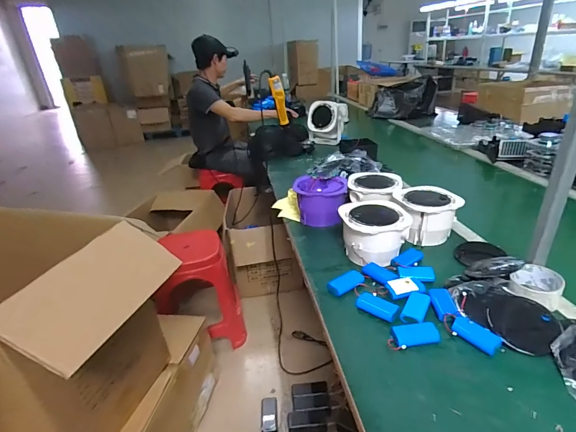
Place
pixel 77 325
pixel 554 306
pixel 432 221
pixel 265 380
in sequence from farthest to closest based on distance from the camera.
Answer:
pixel 265 380
pixel 77 325
pixel 432 221
pixel 554 306

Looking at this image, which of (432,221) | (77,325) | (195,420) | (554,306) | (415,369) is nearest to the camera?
(415,369)

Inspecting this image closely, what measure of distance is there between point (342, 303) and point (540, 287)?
0.371 meters

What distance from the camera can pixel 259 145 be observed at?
1.525m

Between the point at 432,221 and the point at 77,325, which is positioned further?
the point at 77,325

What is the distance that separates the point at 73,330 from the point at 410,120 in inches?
85.57

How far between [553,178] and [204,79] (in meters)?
2.399

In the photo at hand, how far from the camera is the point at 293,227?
960 millimetres

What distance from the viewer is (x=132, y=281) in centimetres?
113.6

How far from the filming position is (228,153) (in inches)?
99.28

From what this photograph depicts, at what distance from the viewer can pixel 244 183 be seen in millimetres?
2699

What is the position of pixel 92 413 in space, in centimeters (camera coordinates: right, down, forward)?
(-46.2, 46.9, 87.0)

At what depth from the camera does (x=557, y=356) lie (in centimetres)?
47.5

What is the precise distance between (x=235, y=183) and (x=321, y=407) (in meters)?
1.717

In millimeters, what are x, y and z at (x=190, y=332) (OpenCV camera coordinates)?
(-340, 409, 1261)

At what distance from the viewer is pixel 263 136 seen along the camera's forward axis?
146.7cm

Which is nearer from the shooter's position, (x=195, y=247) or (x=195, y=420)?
(x=195, y=420)

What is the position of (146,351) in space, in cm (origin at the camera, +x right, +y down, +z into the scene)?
(-38.4, 37.0, 98.9)

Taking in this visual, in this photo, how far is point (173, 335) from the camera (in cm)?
125.8

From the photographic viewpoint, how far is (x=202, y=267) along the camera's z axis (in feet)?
4.920

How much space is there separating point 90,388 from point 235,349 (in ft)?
2.603

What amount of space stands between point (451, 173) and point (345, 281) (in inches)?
40.40

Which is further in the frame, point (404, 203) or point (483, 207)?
point (483, 207)
